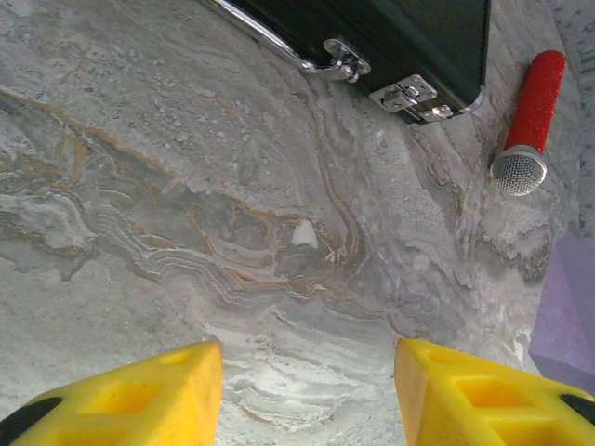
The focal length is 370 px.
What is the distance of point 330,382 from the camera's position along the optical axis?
9.84 inches

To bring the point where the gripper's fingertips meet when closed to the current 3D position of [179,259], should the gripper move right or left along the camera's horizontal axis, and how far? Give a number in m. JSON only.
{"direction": "left", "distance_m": 0.064}

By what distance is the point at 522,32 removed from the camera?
482 millimetres

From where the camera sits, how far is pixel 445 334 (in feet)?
1.120

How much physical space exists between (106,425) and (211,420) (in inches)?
1.27

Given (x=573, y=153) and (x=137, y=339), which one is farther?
(x=573, y=153)

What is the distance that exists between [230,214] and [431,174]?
20.9 centimetres

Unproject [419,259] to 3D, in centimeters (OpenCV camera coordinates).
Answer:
(10.3, 3.2, 31.9)

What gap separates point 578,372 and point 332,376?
0.202 meters

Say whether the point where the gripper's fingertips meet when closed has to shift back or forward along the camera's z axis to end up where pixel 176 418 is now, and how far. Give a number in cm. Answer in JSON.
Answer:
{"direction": "back", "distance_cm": 2.9}

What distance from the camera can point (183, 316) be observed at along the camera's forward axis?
18.8cm

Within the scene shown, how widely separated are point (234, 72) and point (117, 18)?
0.063 metres

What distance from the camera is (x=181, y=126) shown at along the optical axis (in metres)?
0.191

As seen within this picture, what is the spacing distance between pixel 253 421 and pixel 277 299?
2.80 inches

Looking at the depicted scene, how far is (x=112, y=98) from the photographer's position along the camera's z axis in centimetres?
17.1

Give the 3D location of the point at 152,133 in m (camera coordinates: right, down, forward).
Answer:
(-0.075, -0.045, 0.181)

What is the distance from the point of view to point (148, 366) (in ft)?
0.249

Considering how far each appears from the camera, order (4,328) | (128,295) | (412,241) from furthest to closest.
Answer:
1. (412,241)
2. (128,295)
3. (4,328)

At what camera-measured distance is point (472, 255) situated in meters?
0.378

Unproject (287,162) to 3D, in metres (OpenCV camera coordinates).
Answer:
(-0.009, -0.039, 0.233)

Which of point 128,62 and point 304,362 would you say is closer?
point 128,62

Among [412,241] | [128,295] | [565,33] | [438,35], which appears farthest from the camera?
[565,33]

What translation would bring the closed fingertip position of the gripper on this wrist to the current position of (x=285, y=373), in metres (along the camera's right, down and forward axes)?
(-0.011, 0.059, 0.134)

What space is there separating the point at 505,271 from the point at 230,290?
1.164 ft

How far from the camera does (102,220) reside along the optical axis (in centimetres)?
16.6

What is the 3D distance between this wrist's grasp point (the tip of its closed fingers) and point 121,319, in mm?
116

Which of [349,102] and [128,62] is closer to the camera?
[128,62]
